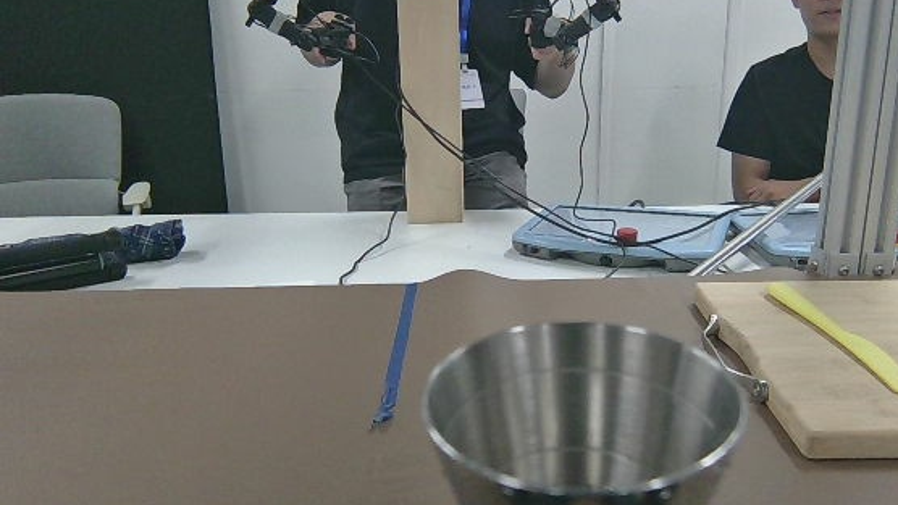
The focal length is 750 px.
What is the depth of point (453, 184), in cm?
126.2
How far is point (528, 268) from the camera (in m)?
1.04
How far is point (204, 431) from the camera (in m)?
0.43
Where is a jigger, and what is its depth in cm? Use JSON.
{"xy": [583, 438], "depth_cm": 14.4}
